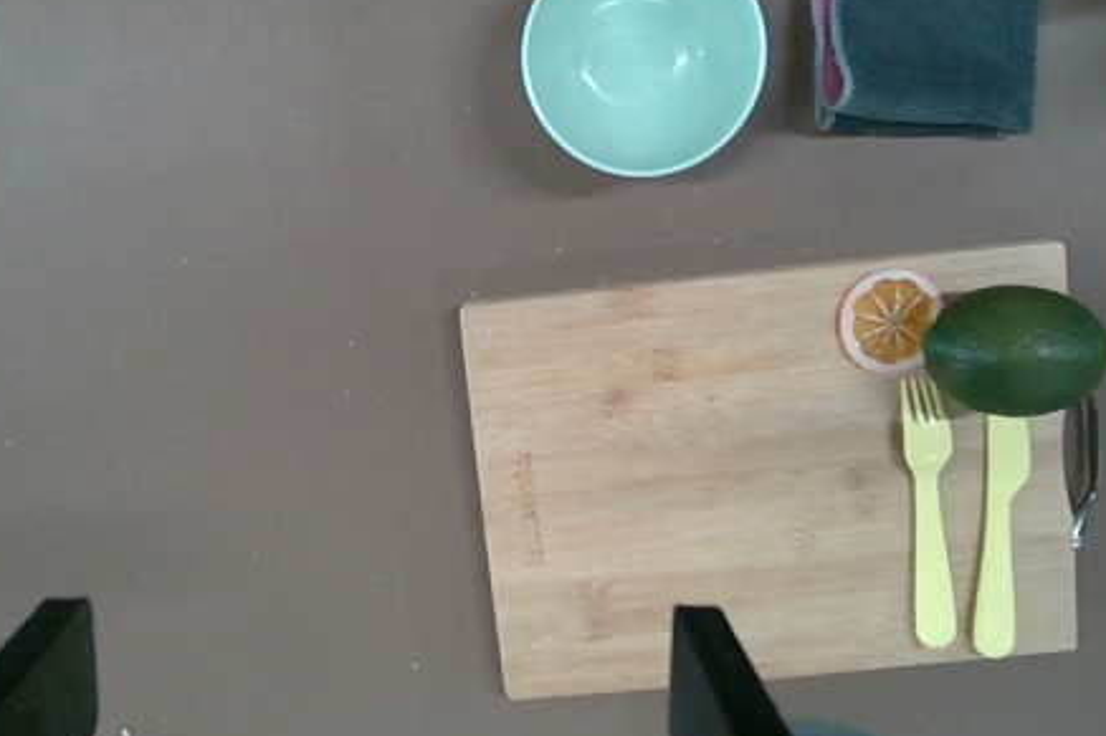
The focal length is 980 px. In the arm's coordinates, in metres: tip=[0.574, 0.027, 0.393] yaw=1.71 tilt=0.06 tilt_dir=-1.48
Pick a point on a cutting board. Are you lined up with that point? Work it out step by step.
Cutting board: at (684, 443)
Spot straight below the gripper: (475, 301)
Error right in the picture: about 0.116 m
Error up in the picture: about -0.082 m
Picture right, in the arm's axes = (cos(yaw), sin(yaw)) = (cos(1.71), sin(1.71)) = (-0.139, 0.990)
Picture up, in the arm's axes = (-sin(yaw), cos(yaw)) = (-0.990, -0.139)
Move = error right * picture right + error up * picture up = 0.116 * (-0.139, 0.990) + (-0.082) * (-0.990, -0.139) = (0.065, 0.126) m
New position = tip + move = (0.574, 0.027) + (0.065, 0.126) = (0.639, 0.153) m
Length of the move = sqrt(0.065^2 + 0.126^2) = 0.142 m
Lined up (within 0.02 m)? 0.142 >= 0.02, so no
